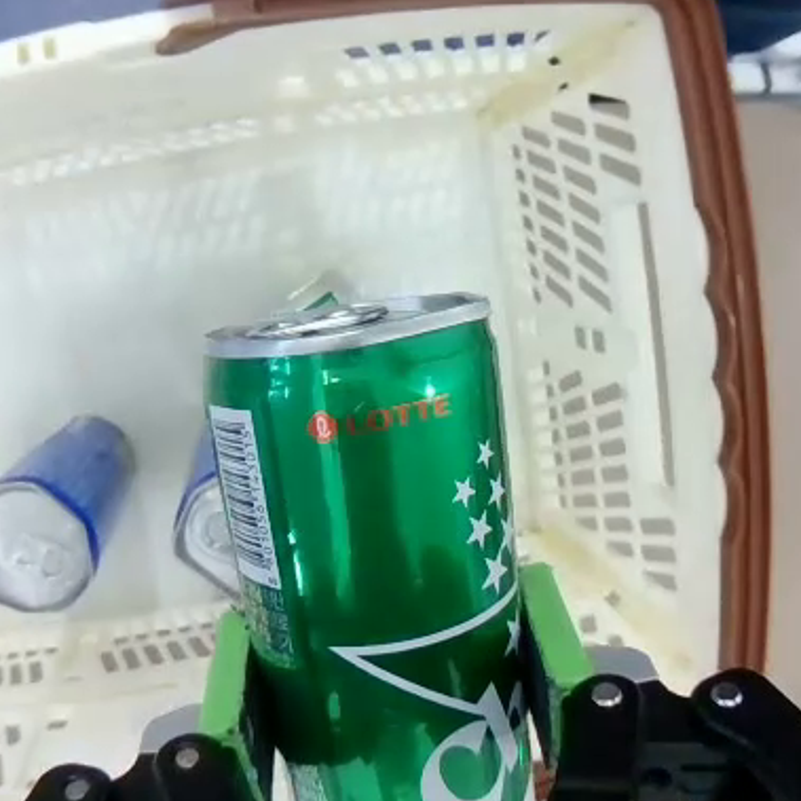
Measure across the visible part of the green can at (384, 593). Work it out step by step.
True size ≈ 4.4 cm
Edges: (243, 610), (516, 578)
Apparent size = sqrt((516 - 243)^2 + (610 - 578)^2) = 275 px
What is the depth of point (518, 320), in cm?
39.6
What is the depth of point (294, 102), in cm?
30.0
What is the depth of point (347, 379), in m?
0.103
